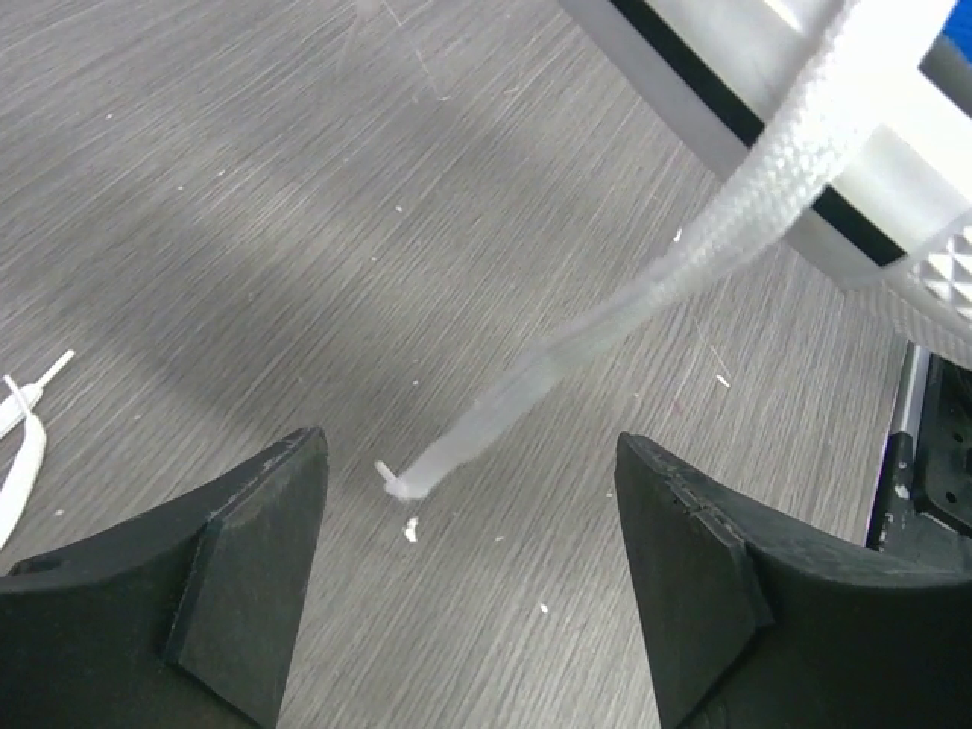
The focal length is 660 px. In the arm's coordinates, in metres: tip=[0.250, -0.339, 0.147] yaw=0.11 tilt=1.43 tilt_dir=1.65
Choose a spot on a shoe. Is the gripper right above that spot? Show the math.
Shoe: at (962, 231)
Spot straight below the gripper: (400, 585)
Offset right in the image ≈ 0.042 m
Offset up in the image ≈ -0.009 m, after correcting for the viewing angle (in raw pixels, the point is above the landing spot)
Image right, in the arm's axes = (cos(yaw), sin(yaw)) = (cos(0.11), sin(0.11)) = (0.994, 0.110)
Image up, in the arm's axes = (-sin(yaw), cos(yaw)) = (-0.110, 0.994)
Move = offset right · image right + offset up · image up = 0.042 · (0.994, 0.110) + (-0.009) · (-0.110, 0.994) = (0.043, -0.004) m
Goal = tip + move = (0.250, -0.339) + (0.043, -0.004) = (0.293, -0.343) m
Length of the move = √(0.043² + (-0.004)²) = 0.043 m
Lined up (within 0.02 m)? 0.043 ≥ 0.02, so no
